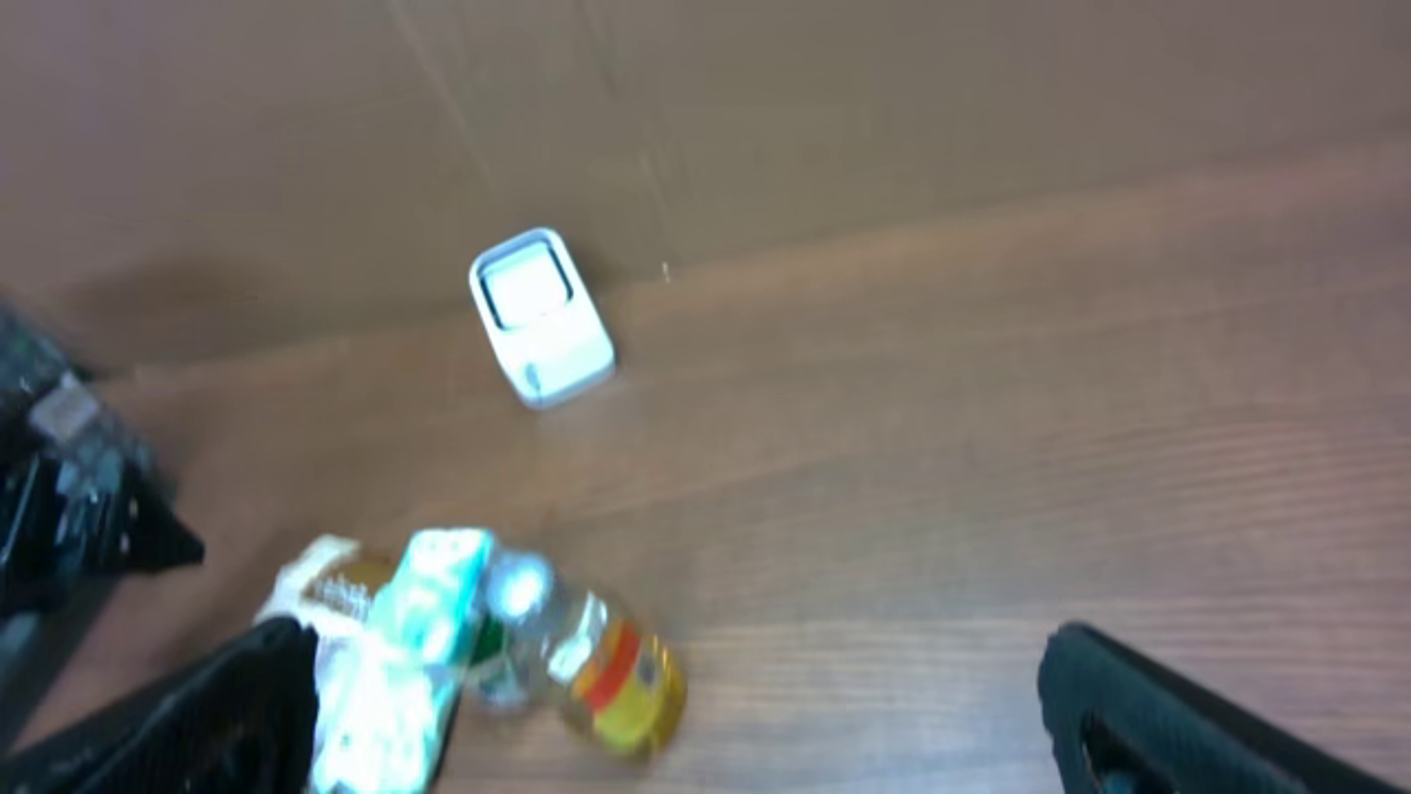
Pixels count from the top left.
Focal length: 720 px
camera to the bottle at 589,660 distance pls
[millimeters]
323 millimeters
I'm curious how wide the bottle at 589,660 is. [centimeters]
5.1 centimeters
